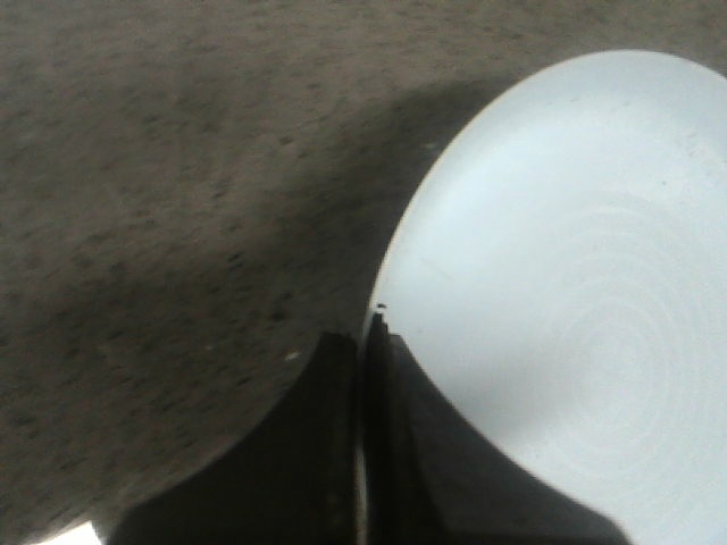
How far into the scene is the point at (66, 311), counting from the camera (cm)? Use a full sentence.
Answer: The point at (66, 311) appears at a camera distance of 18.2cm.
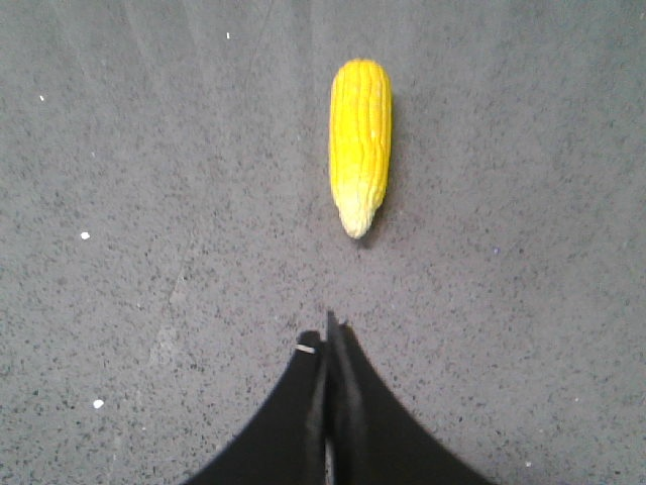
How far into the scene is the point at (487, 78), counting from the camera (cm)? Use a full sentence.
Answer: The point at (487, 78) appears at a camera distance of 48.1cm.
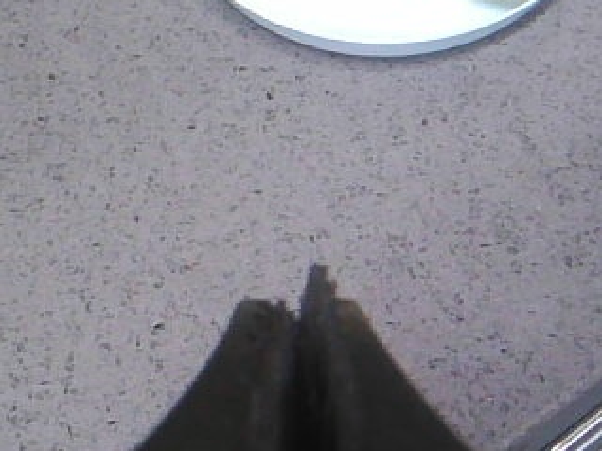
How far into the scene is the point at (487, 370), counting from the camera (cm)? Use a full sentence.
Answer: The point at (487, 370) appears at a camera distance of 30.7cm.
